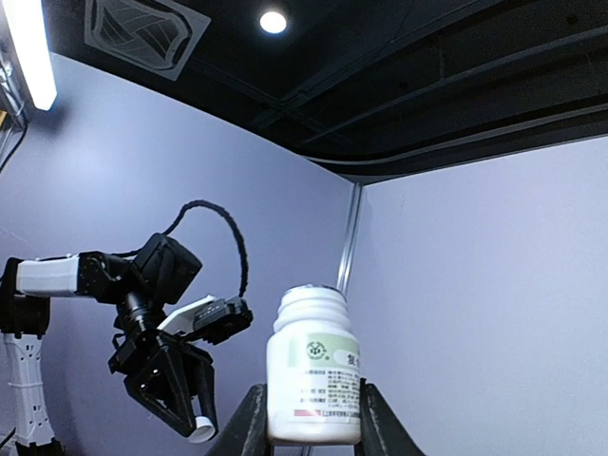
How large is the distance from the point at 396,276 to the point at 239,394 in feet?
1.802

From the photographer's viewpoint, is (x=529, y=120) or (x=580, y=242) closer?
(x=580, y=242)

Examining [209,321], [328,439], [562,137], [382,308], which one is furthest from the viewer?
[562,137]

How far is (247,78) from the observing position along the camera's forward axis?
9.025 feet

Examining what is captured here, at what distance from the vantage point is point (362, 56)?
232.6cm

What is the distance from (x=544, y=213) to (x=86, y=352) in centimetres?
108.1

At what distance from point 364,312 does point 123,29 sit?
8.392 feet

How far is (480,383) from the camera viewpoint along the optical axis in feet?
1.905

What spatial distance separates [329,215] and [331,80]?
2062mm

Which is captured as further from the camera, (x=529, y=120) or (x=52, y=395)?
(x=529, y=120)

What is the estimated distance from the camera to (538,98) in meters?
1.906

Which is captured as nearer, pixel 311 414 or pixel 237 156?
pixel 311 414

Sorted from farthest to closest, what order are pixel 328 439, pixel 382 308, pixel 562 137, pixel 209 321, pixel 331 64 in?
pixel 331 64 → pixel 562 137 → pixel 382 308 → pixel 209 321 → pixel 328 439

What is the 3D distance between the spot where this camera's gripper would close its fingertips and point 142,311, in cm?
29.6

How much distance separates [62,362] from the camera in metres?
0.541

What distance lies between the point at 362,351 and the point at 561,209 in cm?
65.3

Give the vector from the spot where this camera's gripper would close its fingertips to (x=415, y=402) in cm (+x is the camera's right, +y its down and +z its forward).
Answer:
(26.2, 38.1, 59.3)

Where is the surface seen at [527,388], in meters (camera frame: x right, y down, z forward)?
(0.444, 0.329, 0.492)

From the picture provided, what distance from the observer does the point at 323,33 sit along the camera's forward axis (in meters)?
2.149

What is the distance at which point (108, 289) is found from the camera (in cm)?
32.3

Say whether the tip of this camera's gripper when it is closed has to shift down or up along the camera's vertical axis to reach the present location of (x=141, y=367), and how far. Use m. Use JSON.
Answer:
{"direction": "down", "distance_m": 0.077}

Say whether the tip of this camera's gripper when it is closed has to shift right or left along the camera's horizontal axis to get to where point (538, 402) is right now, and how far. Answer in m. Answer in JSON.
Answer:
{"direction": "right", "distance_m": 0.454}

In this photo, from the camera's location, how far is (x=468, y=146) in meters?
2.560

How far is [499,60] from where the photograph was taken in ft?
6.103

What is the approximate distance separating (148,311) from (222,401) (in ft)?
1.901

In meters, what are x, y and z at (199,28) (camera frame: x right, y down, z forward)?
(-0.813, -1.464, 1.988)

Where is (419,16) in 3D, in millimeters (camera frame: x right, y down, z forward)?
(753, -1423, 1791)
